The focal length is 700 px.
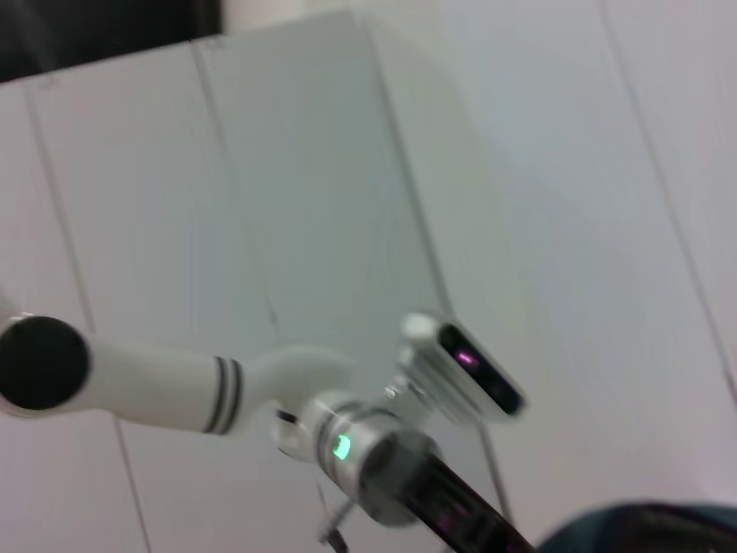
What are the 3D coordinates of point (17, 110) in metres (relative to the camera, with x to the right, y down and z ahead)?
(-0.634, -0.299, 1.245)

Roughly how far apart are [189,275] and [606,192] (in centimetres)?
77.3

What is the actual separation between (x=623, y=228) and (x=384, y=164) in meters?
0.607

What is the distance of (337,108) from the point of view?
1269mm

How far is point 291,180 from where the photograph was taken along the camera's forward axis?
1263 mm

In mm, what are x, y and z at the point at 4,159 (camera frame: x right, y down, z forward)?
(-656, -210, 1241)

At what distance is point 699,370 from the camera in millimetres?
692

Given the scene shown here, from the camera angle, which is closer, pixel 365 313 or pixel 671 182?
pixel 671 182

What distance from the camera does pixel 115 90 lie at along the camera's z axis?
4.119ft

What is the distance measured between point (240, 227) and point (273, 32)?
358 mm

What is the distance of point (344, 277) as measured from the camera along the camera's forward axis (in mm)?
1262

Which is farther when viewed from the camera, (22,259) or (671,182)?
(22,259)

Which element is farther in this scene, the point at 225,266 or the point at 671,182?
the point at 225,266

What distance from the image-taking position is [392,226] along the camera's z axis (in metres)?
1.267

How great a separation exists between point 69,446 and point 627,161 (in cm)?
96.6

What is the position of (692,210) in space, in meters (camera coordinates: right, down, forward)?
(0.288, -0.062, 0.640)

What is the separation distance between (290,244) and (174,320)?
247 millimetres

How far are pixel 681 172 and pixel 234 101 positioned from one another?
2.783ft

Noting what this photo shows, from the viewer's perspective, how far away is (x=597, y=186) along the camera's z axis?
0.761 meters

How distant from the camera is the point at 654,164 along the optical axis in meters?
0.672

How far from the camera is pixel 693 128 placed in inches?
24.22
